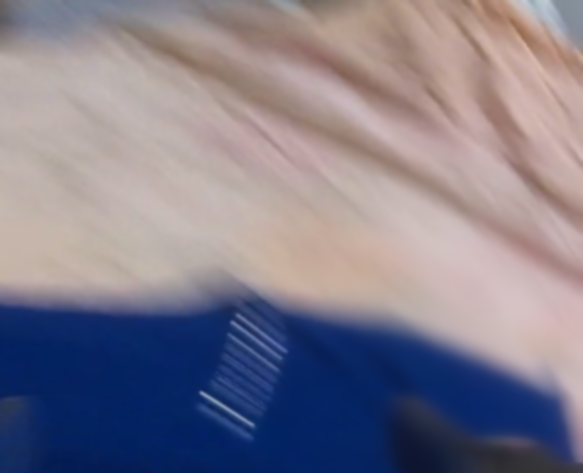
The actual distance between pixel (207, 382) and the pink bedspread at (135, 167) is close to 20.2cm.
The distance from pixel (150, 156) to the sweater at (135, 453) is 26.0cm.
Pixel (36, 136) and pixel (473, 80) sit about 47.2cm from each other.
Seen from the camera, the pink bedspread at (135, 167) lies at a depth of 43.3cm.
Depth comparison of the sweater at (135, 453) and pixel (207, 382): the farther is pixel (207, 382).
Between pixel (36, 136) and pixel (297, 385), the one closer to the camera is pixel (297, 385).
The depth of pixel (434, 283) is 40.8cm.
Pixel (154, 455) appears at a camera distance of 24.2cm.
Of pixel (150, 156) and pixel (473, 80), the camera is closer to pixel (150, 156).
